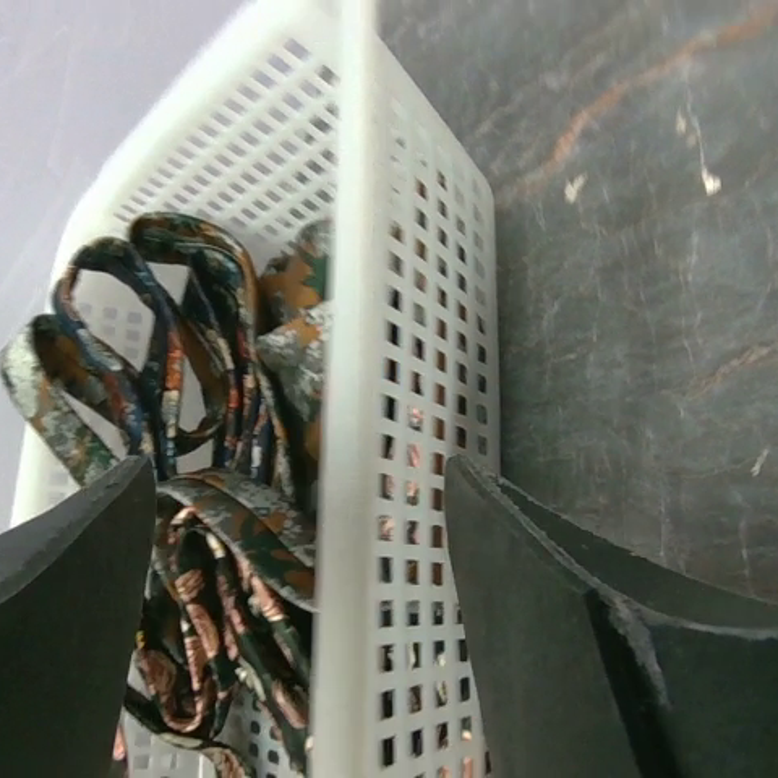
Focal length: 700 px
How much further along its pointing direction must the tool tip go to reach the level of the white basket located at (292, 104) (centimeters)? 17.2
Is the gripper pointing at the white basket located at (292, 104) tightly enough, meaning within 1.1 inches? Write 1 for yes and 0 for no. 1
